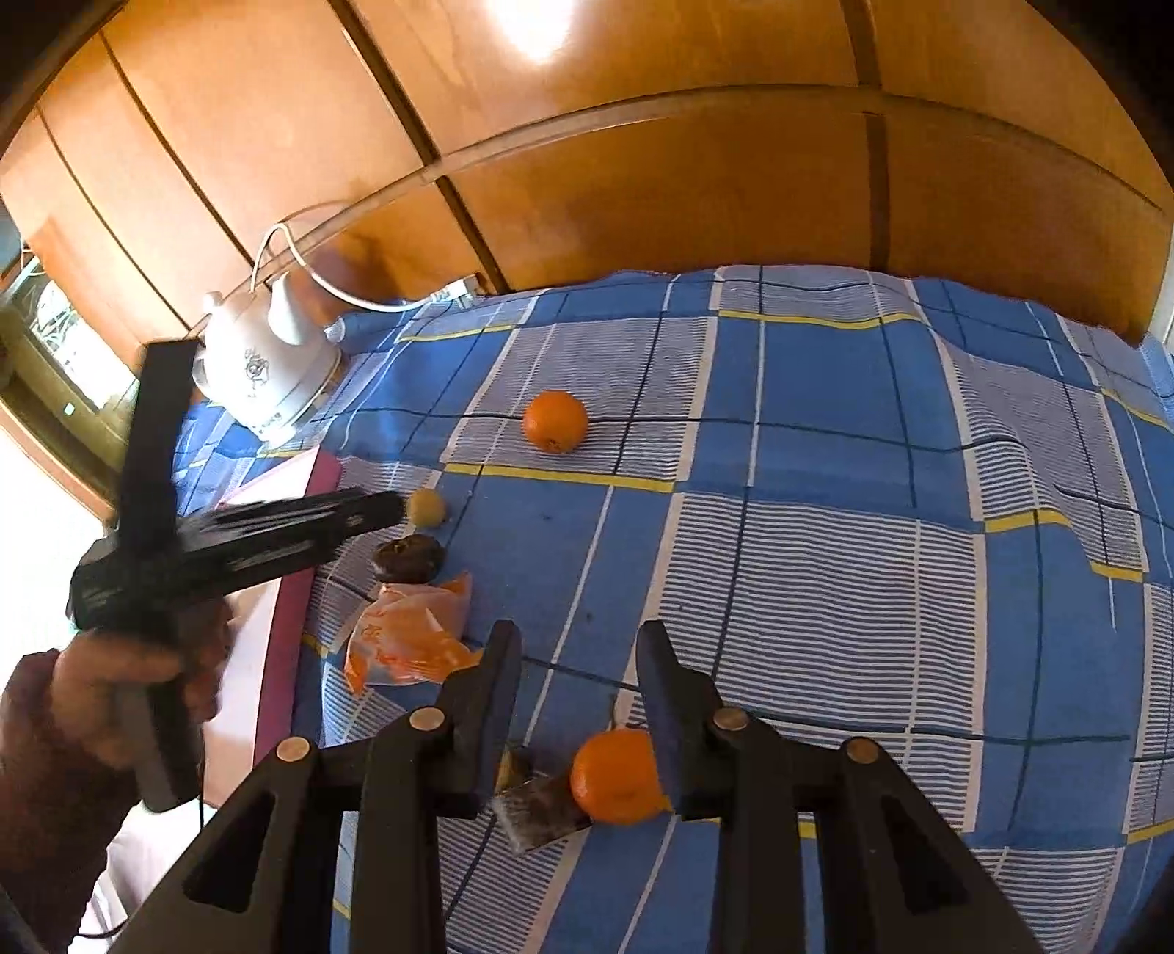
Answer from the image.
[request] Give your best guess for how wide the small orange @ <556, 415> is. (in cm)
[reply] 3.9 centimetres
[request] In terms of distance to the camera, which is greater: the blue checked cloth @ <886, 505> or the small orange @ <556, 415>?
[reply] I'd go with the small orange.
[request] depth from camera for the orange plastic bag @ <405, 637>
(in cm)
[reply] The orange plastic bag @ <405, 637> sits about 19.1 centimetres away.
